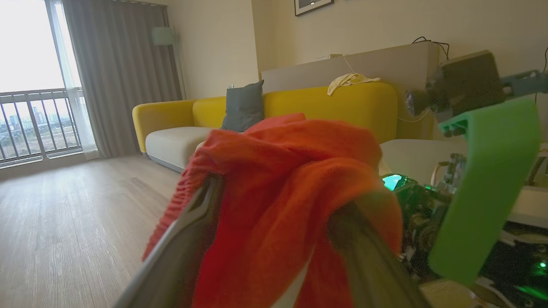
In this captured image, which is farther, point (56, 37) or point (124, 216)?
point (56, 37)

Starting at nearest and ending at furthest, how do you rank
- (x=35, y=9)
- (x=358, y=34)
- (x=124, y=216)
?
(x=124, y=216)
(x=358, y=34)
(x=35, y=9)

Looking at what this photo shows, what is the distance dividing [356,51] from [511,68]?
951 millimetres

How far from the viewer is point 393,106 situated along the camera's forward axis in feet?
4.554

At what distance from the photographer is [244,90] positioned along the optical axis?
197.7cm

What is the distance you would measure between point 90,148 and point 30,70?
39.55 inches

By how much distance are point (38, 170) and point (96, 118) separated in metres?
0.814

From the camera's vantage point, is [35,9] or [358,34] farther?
[35,9]

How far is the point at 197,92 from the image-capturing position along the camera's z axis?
3.235m

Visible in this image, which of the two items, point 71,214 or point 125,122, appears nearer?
point 71,214

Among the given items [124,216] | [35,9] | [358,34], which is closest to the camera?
[124,216]

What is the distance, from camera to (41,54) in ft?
8.272

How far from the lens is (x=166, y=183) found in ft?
6.366

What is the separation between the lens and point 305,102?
1633 mm

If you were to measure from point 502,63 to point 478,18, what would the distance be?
290 millimetres

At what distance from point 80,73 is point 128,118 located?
697 mm

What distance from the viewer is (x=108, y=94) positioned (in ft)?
9.551

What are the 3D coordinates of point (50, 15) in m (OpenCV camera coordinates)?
(-2.438, -1.508, 2.495)

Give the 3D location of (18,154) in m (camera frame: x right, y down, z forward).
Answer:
(-2.756, 0.001, 2.508)

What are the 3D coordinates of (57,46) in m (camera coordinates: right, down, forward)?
(-2.414, -1.194, 2.580)

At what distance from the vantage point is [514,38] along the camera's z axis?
1.172 m

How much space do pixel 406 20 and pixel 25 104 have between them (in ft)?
12.114

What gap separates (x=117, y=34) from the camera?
9.432ft
